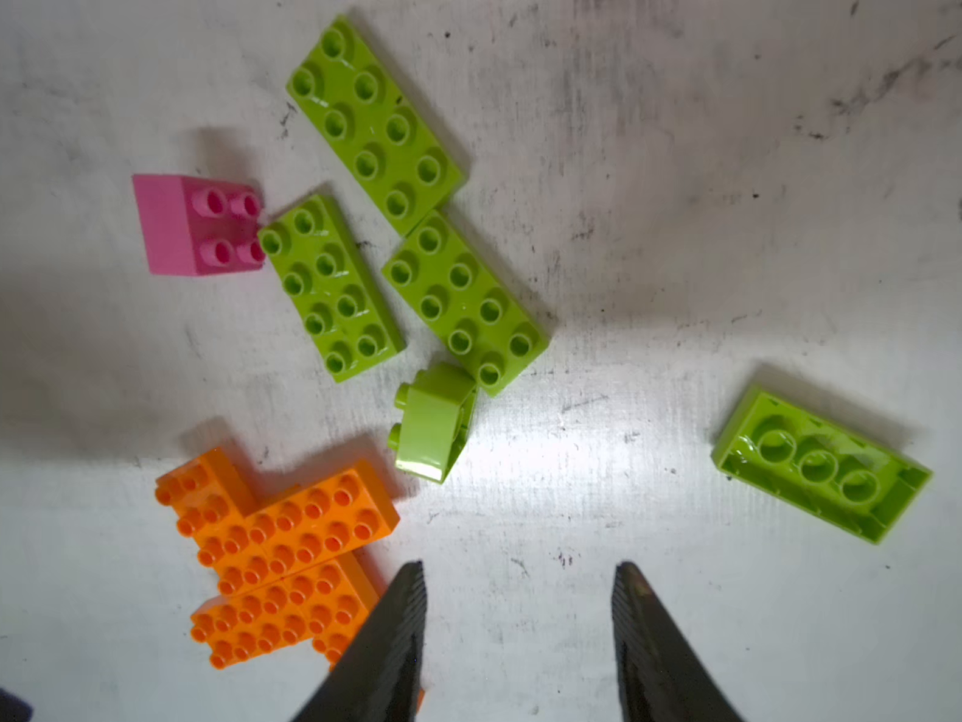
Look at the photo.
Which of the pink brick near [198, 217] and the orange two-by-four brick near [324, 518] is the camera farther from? The orange two-by-four brick.
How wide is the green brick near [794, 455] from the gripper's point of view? 32 mm.
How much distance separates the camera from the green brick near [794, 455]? 154 mm.
